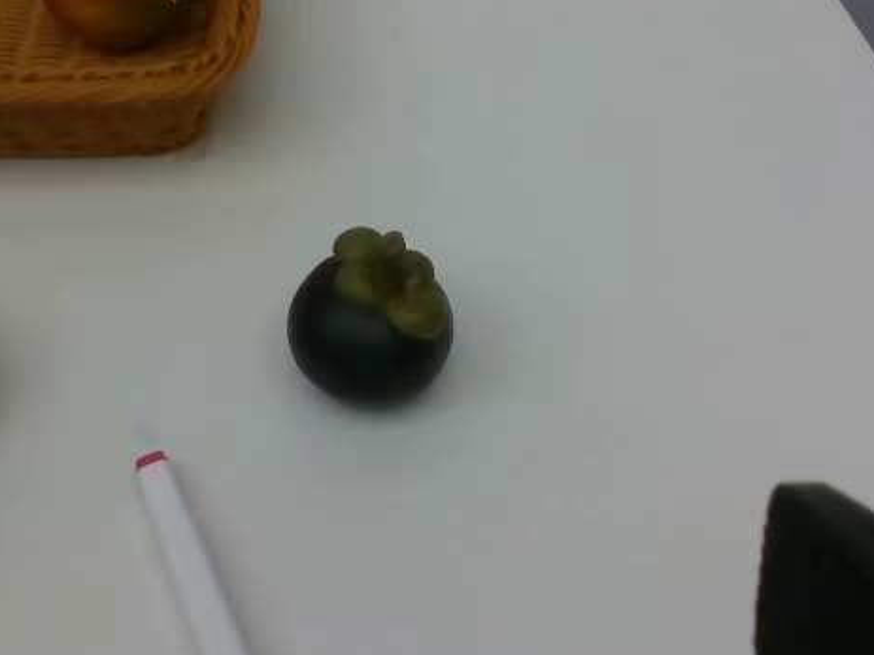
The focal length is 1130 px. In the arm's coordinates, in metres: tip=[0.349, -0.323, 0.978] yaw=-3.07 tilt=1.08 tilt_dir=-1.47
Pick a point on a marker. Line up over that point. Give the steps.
Marker: pixel (214, 629)
Where the gripper would land: below the image
Offset right in the image ~ -0.044 m
Offset up in the image ~ 0.089 m
Image right, in the arm's axes = (cos(yaw), sin(yaw)) = (cos(-3.07), sin(-3.07)) = (-0.997, -0.072)
Image up, in the arm's axes = (-sin(yaw), cos(yaw)) = (0.072, -0.997)
Move = offset right * image right + offset up * image up = -0.044 * (-0.997, -0.072) + 0.089 * (0.072, -0.997) = (0.050, -0.086) m
New position = tip + move = (0.349, -0.323) + (0.050, -0.086) = (0.399, -0.409) m
Length of the move = sqrt(0.050**2 + (-0.086)**2) = 0.099 m
Lined up to begin with (within 0.02 m)? 0.099 >= 0.02, so no
